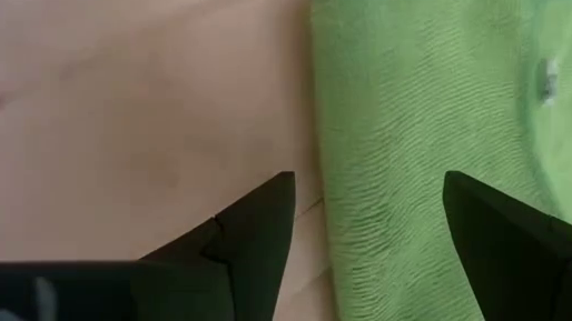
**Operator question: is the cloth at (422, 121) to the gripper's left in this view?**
no

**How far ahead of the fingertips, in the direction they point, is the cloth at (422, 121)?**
Approximately 3.1 cm.

